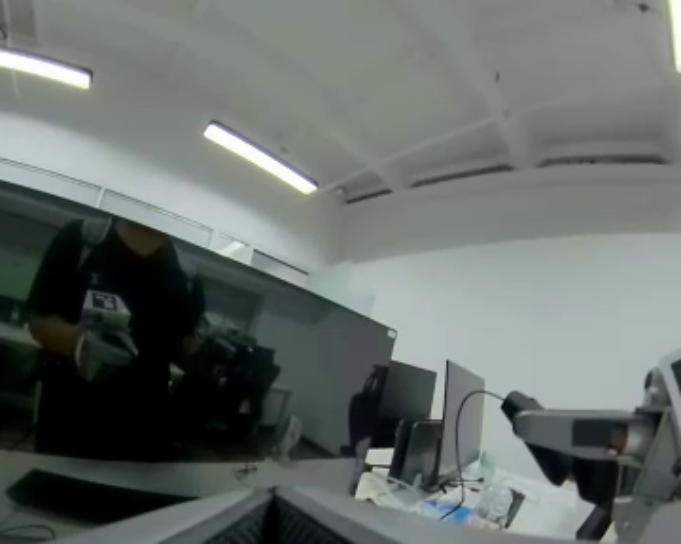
How far away does pixel column 445, row 507 sit from the point where this was shot?
A. 62.5 centimeters
B. 22.2 centimeters
C. 31.4 centimeters
D. 44.3 centimeters
A. 62.5 centimeters

How far away does pixel column 165, row 229 sit from the point where this was shot?
A. 249.8 centimeters
B. 71.9 centimeters
C. 134.0 centimeters
D. 465.9 centimeters
A. 249.8 centimeters

How far away does pixel column 339, row 252 sit from the point where this was shot?
A. 812.0 centimeters
B. 413.5 centimeters
C. 1594.4 centimeters
D. 210.6 centimeters
B. 413.5 centimeters

How far away does pixel column 231, row 378 sit from the point where this was shot?
A. 40.3 centimeters
B. 57.2 centimeters
C. 28.4 centimeters
C. 28.4 centimeters

How far away does pixel column 148, row 257 sit from the point where this was shot?
A. 46.9 centimeters
B. 12.0 centimeters
C. 23.8 centimeters
C. 23.8 centimeters

